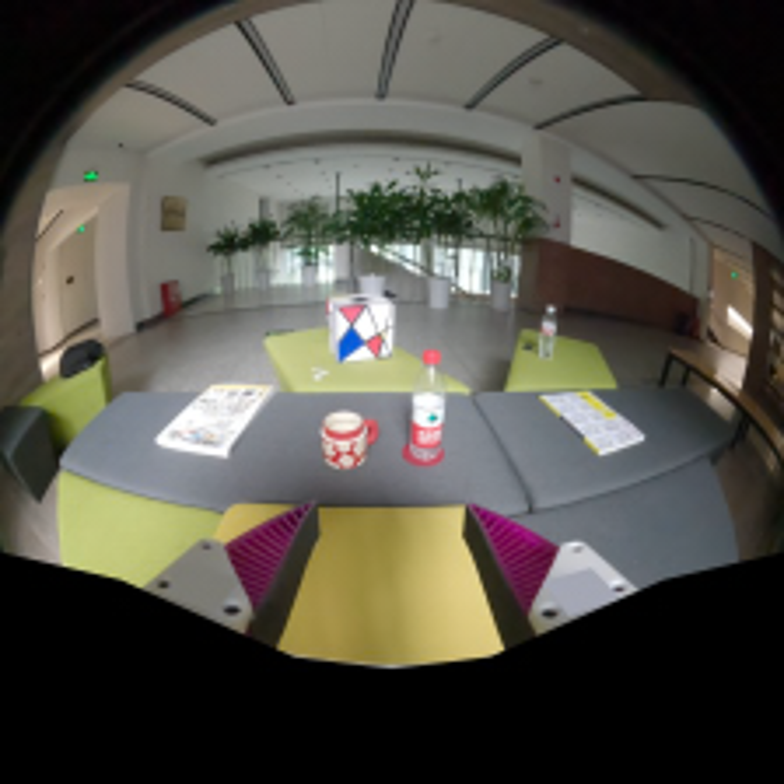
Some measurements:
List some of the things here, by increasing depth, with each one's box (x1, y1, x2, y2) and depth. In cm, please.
- clear water bottle: [402, 350, 444, 466]; 56.0 cm
- red patterned mug: [322, 410, 378, 469]; 57.1 cm
- white book: [539, 392, 644, 455]; 69.7 cm
- white book: [158, 385, 273, 458]; 71.0 cm
- white patterned cube box: [326, 294, 396, 364]; 105.3 cm
- green ottoman: [266, 329, 469, 396]; 110.4 cm
- clear water bottle: [539, 304, 556, 360]; 119.2 cm
- green ottoman: [504, 329, 616, 392]; 122.5 cm
- green potted plant: [343, 182, 406, 294]; 325.6 cm
- green potted plant: [469, 178, 546, 312]; 340.1 cm
- green potted plant: [427, 189, 476, 308]; 353.9 cm
- red fire extinguisher box: [161, 280, 182, 315]; 392.7 cm
- green potted plant: [242, 217, 280, 290]; 517.3 cm
- green potted plant: [206, 224, 245, 294]; 518.3 cm
- green potted plant: [284, 196, 332, 287]; 537.8 cm

